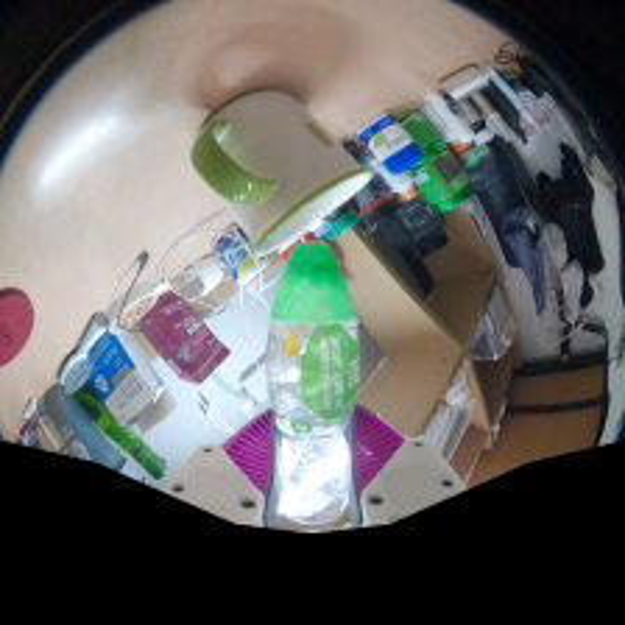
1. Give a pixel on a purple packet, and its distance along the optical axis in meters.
(182, 330), 0.382 meters
